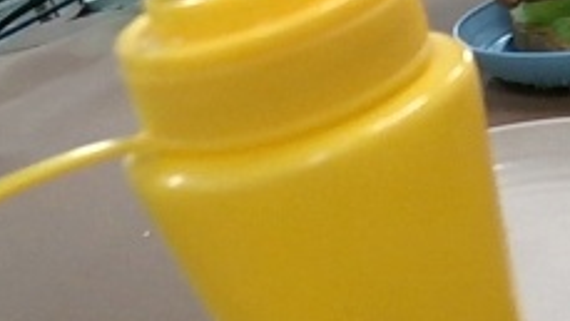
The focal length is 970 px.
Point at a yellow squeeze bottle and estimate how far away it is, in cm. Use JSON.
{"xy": [307, 158], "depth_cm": 11.2}
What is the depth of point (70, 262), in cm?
44.7
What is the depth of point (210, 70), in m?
0.11
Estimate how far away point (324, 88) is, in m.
0.11
